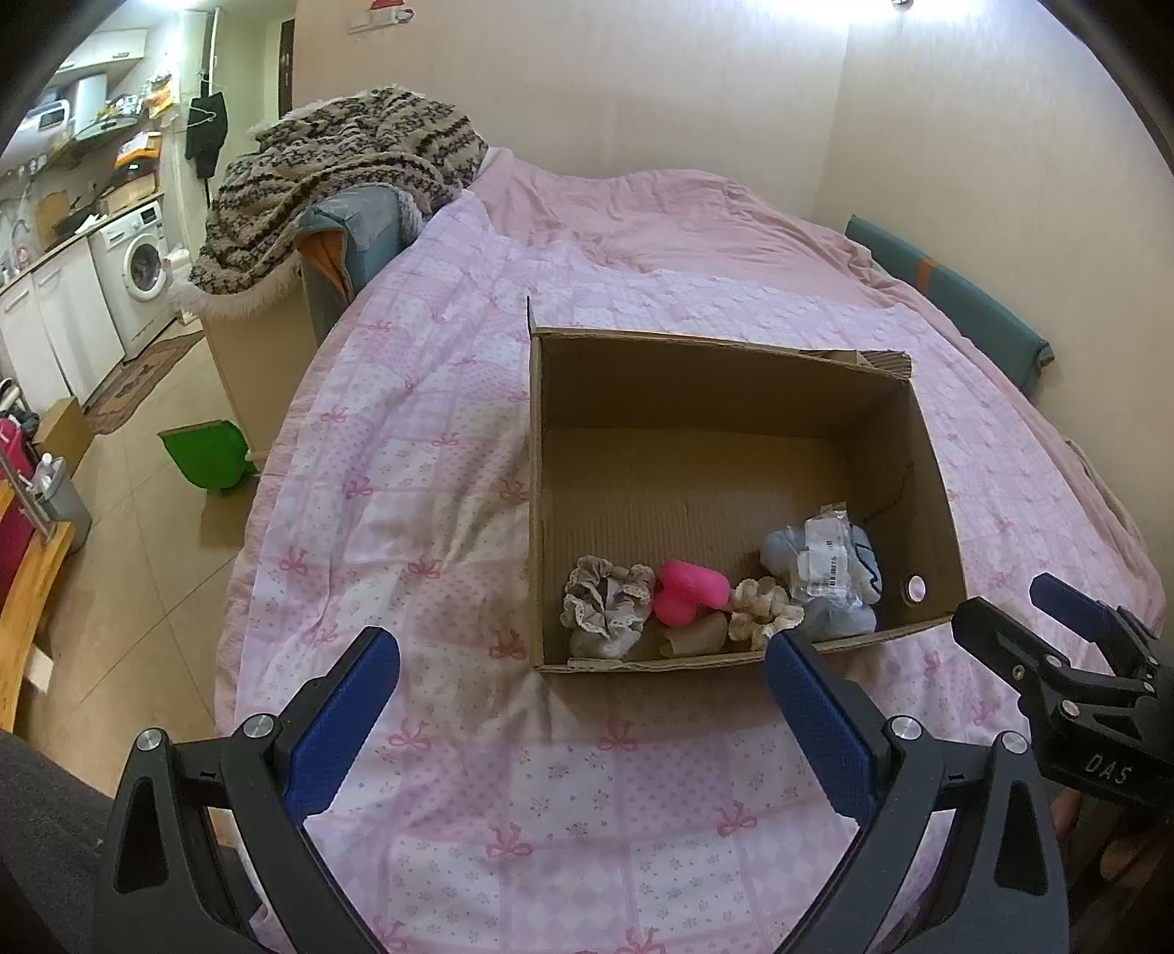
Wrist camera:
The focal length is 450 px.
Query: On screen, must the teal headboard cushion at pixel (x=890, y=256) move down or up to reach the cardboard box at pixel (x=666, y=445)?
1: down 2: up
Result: 1
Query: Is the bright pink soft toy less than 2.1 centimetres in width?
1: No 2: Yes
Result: 1
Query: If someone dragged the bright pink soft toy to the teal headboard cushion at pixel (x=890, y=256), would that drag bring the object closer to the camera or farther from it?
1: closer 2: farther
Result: 2
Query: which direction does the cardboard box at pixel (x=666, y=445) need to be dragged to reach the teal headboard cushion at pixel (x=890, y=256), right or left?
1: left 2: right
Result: 2
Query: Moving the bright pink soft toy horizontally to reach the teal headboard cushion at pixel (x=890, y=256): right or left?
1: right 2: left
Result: 1
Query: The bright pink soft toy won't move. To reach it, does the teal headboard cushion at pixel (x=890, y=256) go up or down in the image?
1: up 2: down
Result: 2
